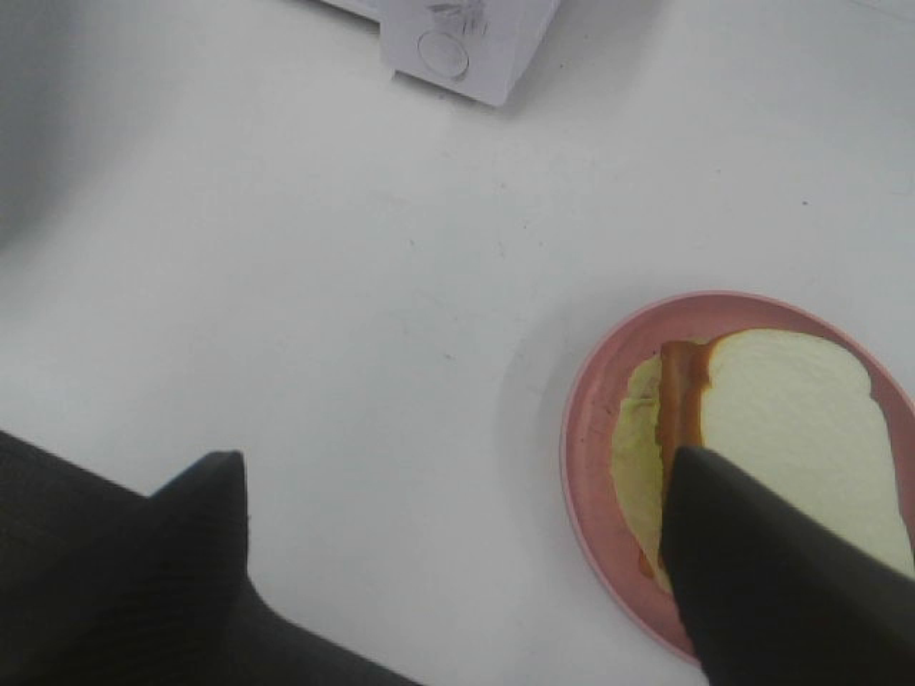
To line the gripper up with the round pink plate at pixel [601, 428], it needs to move 87 millimetres to the right.
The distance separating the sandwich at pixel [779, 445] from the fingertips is 295 millimetres.
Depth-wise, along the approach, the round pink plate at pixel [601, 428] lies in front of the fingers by 253 millimetres.
